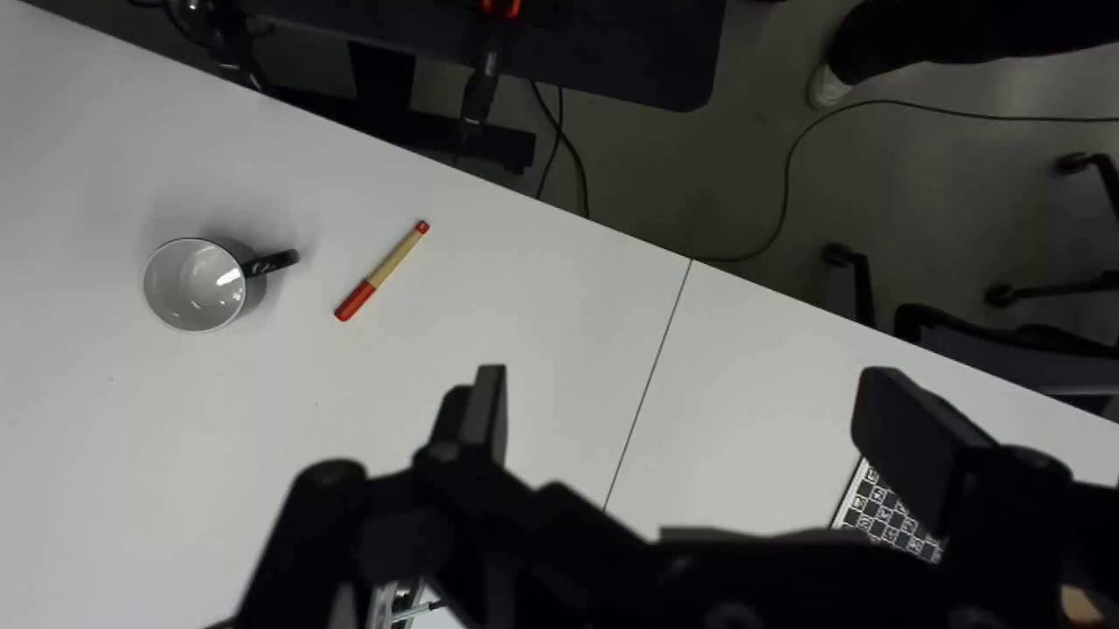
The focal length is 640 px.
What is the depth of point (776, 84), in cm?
152.7
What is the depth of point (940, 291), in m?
1.659
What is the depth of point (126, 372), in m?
0.623
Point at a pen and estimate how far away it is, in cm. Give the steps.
Position in the image: (381, 272)
Opposite edges: (337, 319), (428, 224)
Apparent size = √((428 − 337)² + (319 − 224)²) = 132 px
Actual size ≈ 13.2 cm
Depth = focal length × actual size / apparent size = 640 × 13.2 / 132 = 64.0 cm
